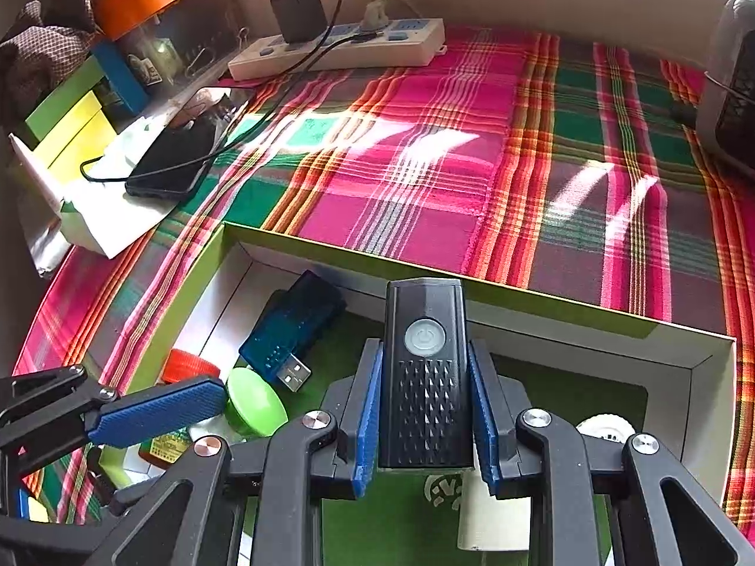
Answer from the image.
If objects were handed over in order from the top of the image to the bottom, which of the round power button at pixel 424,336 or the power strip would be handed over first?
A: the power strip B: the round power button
A: the power strip
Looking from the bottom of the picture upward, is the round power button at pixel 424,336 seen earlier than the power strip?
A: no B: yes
B: yes
